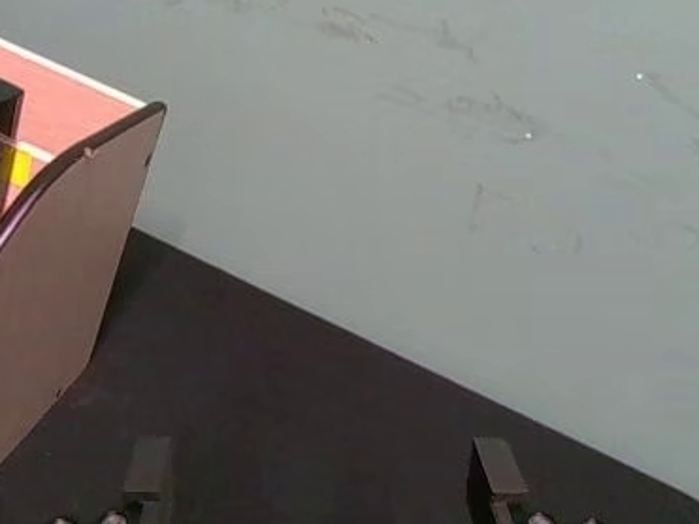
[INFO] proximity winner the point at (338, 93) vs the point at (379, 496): The point at (379, 496).
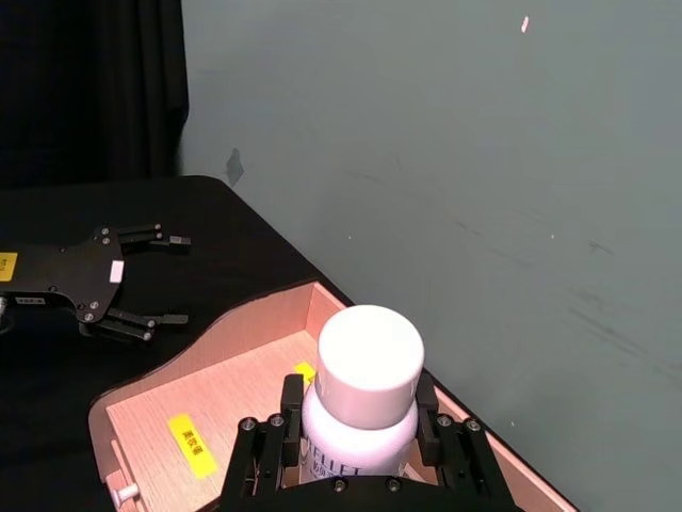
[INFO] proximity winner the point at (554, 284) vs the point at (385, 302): The point at (554, 284).
